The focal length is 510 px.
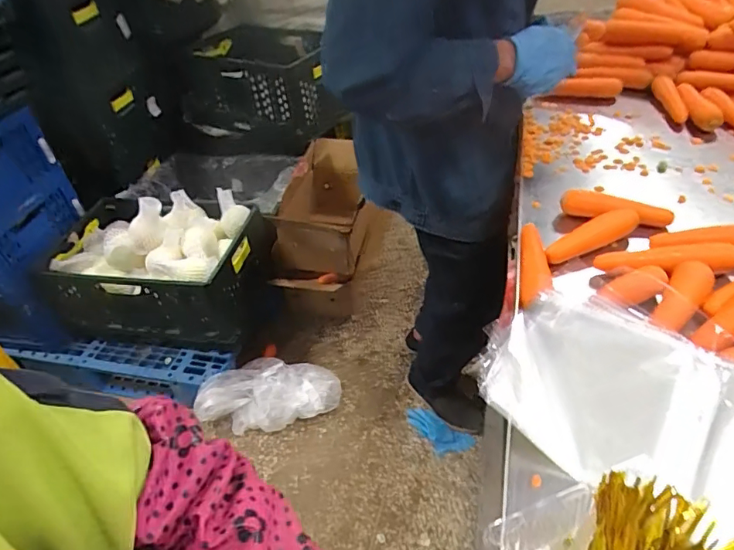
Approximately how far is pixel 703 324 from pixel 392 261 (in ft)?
4.56

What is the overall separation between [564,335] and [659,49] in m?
0.82

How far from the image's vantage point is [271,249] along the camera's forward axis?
1.59 metres

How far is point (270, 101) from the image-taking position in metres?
1.76

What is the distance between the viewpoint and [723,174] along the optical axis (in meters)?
0.85

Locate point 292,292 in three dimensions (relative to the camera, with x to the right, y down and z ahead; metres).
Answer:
(-0.249, 0.058, 1.693)

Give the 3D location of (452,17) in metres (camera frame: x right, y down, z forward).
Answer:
(0.117, -0.353, 0.692)

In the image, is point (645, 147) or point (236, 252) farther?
point (236, 252)

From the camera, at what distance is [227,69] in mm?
1744

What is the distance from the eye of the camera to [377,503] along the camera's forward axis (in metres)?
1.33

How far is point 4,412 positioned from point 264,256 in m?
1.40

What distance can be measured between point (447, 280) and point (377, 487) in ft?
2.17

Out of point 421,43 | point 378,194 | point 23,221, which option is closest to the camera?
point 421,43

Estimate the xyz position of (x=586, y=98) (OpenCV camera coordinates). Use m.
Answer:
(0.463, -0.373, 1.067)

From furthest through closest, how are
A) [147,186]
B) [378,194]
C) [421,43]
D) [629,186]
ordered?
[147,186] > [378,194] > [629,186] > [421,43]

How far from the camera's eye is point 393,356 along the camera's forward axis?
166.7 cm

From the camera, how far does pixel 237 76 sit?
1.76 metres

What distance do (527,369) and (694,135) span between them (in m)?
0.68

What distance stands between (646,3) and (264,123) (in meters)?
1.22

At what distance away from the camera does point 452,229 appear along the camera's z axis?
0.99 m

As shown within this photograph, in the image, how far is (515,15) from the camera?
0.77 meters

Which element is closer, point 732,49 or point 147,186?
point 732,49

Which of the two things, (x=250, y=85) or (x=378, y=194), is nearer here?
(x=378, y=194)
